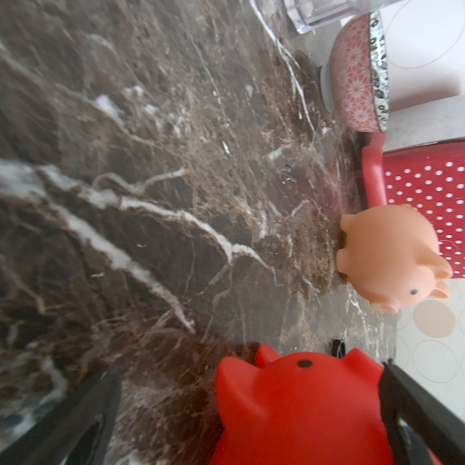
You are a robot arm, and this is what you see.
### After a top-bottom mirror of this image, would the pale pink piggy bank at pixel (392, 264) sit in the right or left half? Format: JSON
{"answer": "right"}

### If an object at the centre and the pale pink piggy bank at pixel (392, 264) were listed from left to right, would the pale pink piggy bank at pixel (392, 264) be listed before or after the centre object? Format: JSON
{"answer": "after"}

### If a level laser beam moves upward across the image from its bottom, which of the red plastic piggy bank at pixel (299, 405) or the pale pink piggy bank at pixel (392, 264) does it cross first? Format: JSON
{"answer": "the red plastic piggy bank"}

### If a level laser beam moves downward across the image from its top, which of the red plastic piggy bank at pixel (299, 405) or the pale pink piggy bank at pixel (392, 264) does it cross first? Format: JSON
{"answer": "the pale pink piggy bank"}

